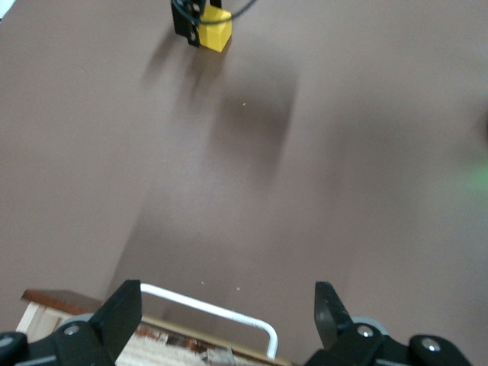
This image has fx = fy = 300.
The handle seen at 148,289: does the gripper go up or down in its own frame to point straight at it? down
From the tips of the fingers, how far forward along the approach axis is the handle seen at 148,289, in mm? 277
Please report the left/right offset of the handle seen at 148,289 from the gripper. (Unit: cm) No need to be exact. left 14
